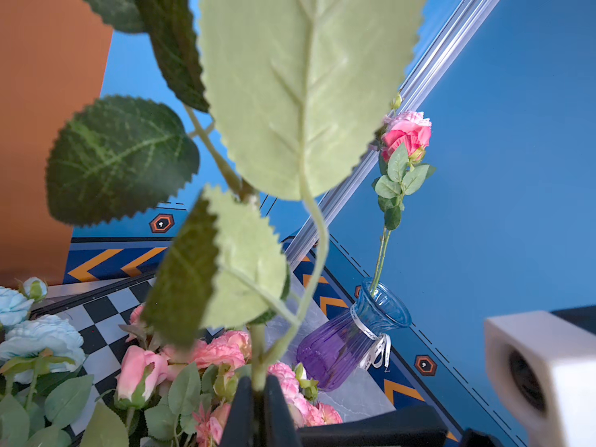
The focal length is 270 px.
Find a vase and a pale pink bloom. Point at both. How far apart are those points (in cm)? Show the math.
Vase: pixel (334, 349), depth ≈ 51.0 cm
Pale pink bloom: pixel (138, 357), depth ≈ 31.2 cm
Difference across the image ≈ 28.8 cm
Depth difference = 51.0 - 31.2 = 19.8 cm
Total distance = √(difference across the image² + depth difference²) = √(28.8² + 19.8²) = 34.9 cm
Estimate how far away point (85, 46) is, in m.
0.275
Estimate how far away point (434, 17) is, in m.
0.534
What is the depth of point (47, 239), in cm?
39.0
